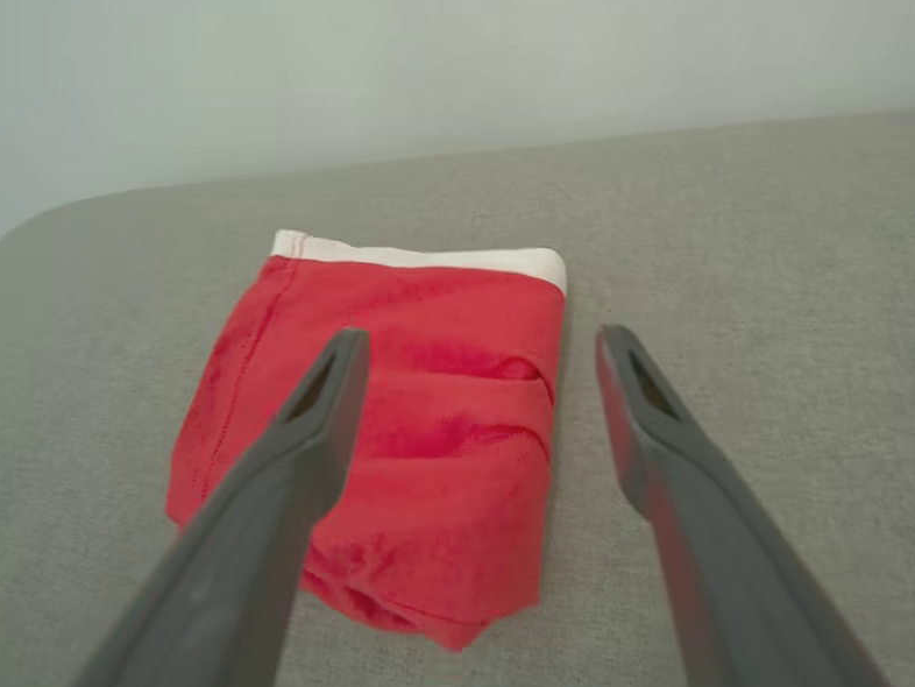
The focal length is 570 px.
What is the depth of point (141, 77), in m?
0.635
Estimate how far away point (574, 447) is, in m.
0.245
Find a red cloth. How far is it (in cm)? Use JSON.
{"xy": [424, 550], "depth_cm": 18.7}
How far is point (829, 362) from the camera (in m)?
0.243
